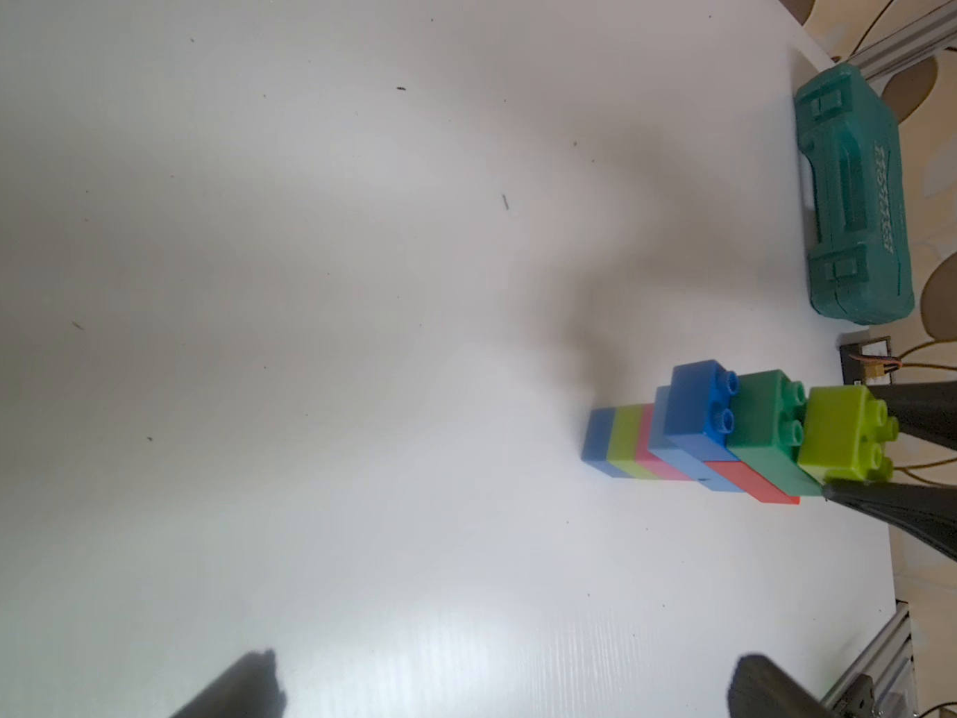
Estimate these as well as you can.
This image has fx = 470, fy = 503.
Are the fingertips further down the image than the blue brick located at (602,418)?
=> yes
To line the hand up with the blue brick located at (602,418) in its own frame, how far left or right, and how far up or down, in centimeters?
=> right 5.8; down 3.9
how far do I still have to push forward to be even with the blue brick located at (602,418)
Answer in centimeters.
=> 18.3
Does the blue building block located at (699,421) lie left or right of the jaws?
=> right
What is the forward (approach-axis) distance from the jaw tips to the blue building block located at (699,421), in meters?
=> 0.118
